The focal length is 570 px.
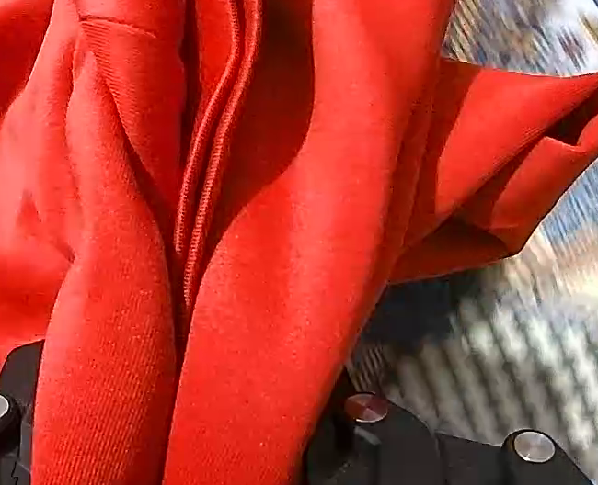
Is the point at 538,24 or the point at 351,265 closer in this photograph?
the point at 351,265

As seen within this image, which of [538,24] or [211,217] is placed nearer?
[211,217]

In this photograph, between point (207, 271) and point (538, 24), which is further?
point (538, 24)

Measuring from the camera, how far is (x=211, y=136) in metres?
0.086

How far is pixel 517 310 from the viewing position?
0.389m

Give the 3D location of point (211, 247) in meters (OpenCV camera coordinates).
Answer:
(-0.013, 0.001, 0.085)

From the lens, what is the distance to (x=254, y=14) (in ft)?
0.286

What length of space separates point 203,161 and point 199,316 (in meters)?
0.024

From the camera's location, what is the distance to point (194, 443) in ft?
0.252

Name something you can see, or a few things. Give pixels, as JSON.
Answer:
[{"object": "sleeve", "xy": [534, 152]}]

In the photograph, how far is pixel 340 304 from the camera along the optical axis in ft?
0.276

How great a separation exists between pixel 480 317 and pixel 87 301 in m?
0.367

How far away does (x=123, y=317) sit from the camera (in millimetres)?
74

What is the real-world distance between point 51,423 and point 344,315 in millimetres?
44

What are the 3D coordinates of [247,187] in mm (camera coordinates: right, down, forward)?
(-8, -9, 89)

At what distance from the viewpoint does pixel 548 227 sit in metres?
0.397

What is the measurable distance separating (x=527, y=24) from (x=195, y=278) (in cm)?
54.3

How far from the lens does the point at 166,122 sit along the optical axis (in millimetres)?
83
